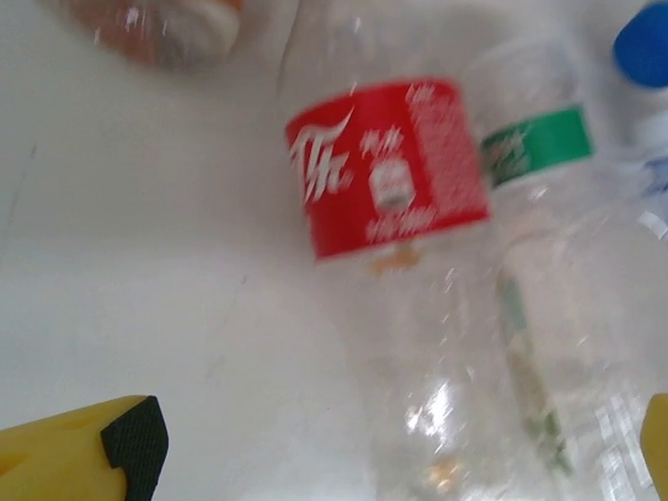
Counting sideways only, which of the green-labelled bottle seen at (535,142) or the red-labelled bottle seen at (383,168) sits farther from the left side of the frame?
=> the green-labelled bottle
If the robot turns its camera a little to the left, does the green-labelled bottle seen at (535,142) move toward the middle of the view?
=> no
